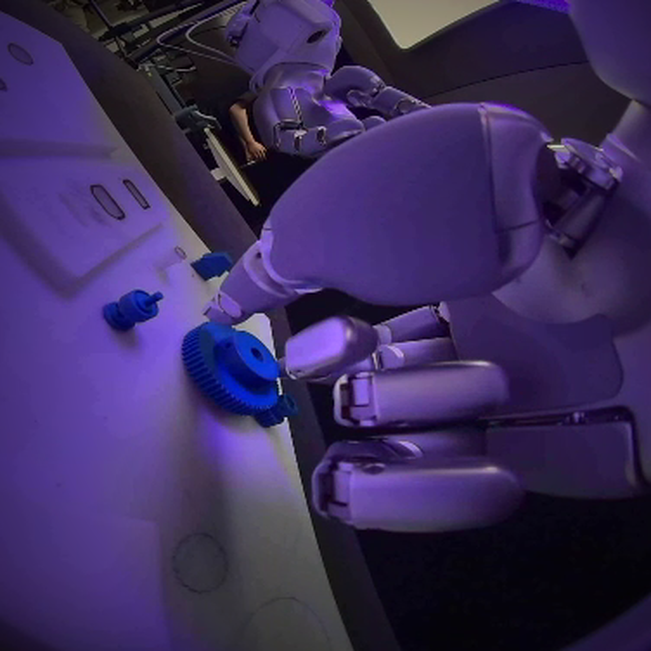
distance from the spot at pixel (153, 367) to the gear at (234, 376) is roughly thirty-nine millimetres
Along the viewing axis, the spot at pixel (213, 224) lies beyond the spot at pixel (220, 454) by one hundred ninety-nine millimetres.
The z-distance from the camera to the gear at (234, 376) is one hundred twenty-four millimetres.
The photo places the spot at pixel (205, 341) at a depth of one hundred twenty millimetres.
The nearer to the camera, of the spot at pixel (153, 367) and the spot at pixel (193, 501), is the spot at pixel (193, 501).
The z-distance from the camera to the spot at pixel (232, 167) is one thousand one hundred forty-three millimetres.
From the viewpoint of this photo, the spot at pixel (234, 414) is one hundred thirty millimetres away.
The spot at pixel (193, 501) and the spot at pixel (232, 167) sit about one thousand five hundred twenty-nine millimetres from each other.
